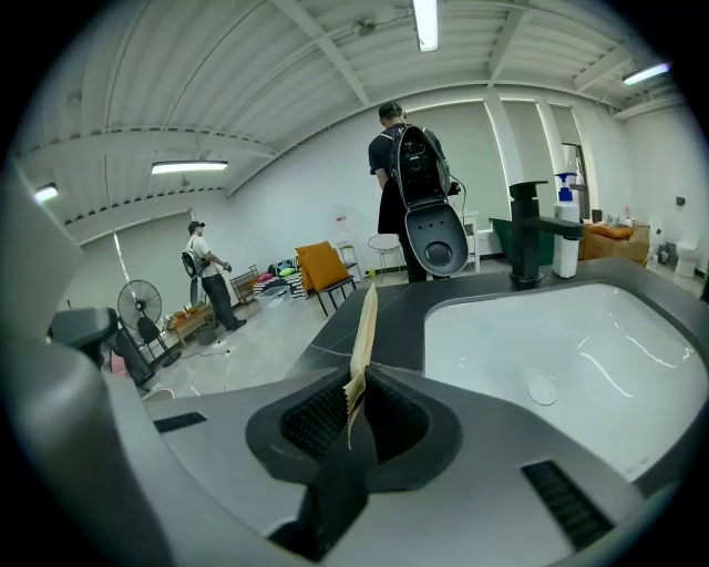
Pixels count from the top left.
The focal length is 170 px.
Tell me if the spot at <289, 143> is nearer to the camera than 4 feet.
Answer: Nope
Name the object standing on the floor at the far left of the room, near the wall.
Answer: A black standing fan
Tell which is farther away: the spot at <360, 154> or the spot at <252, 350>.
Answer: The spot at <360, 154>
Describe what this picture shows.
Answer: A fisheye view from a gripper beside a white sink with a black faucet shows a bright room where two people wearing caps and backpacks stand among chairs and other furniture.
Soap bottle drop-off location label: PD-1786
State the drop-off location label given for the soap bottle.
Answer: PD-1786
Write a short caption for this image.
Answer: Two people with backpacks stand in a white room beyond a sink, seen from a gripper camera.
Out of the black rectangular sink counter at <393, 310> and the spot at <281, 183>, which is closer in?
Answer: The black rectangular sink counter at <393, 310>
